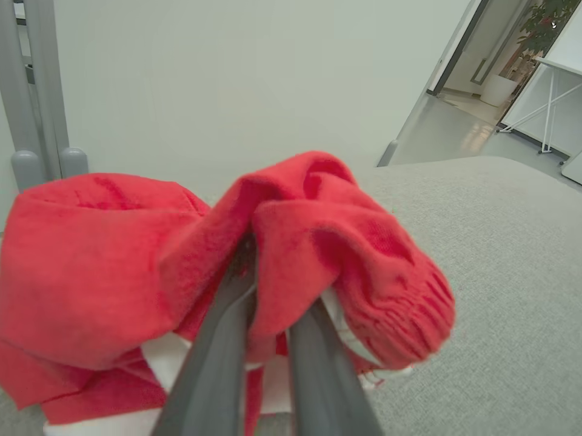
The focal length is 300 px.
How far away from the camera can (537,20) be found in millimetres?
3577

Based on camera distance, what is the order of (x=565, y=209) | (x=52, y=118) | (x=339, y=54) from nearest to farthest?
(x=52, y=118)
(x=565, y=209)
(x=339, y=54)

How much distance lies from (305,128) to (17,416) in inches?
28.14

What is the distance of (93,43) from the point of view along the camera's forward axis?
1.271ft

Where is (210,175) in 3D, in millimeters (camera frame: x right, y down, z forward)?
(-182, -96, 661)

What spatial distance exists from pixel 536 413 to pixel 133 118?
1.935 ft

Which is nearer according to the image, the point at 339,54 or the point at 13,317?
the point at 13,317

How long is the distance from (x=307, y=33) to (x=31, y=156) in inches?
21.12

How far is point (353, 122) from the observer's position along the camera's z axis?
83.5 centimetres

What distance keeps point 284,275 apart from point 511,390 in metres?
0.20

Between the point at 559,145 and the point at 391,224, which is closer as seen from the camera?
the point at 391,224

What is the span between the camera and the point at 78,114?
42.9cm

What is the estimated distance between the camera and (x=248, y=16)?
1.621ft

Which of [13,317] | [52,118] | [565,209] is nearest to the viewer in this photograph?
[13,317]

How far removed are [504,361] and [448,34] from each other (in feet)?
2.95

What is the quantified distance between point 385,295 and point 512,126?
363.9 centimetres

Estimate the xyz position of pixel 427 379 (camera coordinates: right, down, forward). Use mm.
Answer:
(79, 95, 181)

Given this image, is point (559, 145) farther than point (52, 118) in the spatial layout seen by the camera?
Yes

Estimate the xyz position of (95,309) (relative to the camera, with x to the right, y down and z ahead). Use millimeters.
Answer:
(-63, 30, 89)

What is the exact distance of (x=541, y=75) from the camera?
107.91 inches

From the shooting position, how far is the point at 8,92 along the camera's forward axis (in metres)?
0.36

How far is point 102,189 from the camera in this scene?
5.58 inches

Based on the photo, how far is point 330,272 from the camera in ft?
0.25
